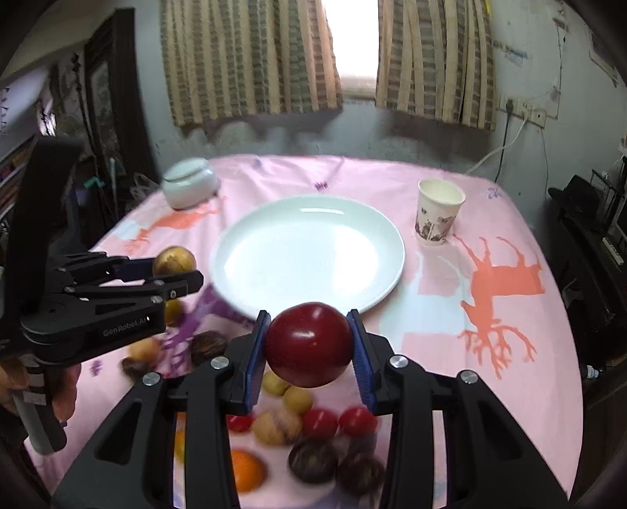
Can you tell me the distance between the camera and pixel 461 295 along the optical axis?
25.4 cm

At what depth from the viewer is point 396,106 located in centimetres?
72.6

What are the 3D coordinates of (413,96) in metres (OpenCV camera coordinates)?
(0.366, -0.567, 0.660)

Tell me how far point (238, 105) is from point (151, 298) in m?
1.11

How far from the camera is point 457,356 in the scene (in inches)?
7.86

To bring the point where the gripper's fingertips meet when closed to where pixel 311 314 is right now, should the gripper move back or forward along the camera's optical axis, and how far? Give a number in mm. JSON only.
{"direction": "back", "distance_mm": 29}

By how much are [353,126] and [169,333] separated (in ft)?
3.28

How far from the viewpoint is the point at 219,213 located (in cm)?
44.5

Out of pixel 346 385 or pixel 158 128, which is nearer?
pixel 346 385

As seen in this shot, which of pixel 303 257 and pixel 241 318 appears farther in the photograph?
pixel 303 257

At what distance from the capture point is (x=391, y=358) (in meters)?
0.08

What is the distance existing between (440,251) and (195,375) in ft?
1.13

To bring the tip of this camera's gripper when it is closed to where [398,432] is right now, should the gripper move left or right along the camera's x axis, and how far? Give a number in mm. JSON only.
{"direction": "right", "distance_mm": 21}

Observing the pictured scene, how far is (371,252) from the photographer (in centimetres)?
32.6

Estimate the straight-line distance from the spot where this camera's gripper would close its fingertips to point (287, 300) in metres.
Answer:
0.15

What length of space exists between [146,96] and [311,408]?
1.78m

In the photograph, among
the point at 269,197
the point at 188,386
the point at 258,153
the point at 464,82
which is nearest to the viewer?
the point at 188,386

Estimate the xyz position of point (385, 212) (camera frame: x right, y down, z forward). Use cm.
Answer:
(12.8, -7.4, 39.8)

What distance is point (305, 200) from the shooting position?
40.3 centimetres

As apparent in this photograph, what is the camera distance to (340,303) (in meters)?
0.27

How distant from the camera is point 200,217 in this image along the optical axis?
0.44 m

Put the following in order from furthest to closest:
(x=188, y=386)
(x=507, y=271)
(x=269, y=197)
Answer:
(x=269, y=197) > (x=507, y=271) > (x=188, y=386)

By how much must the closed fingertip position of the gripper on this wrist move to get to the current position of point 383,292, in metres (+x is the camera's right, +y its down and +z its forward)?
(0.075, 0.001, 0.112)

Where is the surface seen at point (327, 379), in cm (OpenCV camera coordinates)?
(0.7, 5.4, 9.6)

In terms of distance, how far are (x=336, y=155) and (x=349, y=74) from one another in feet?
1.26

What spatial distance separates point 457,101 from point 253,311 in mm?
859
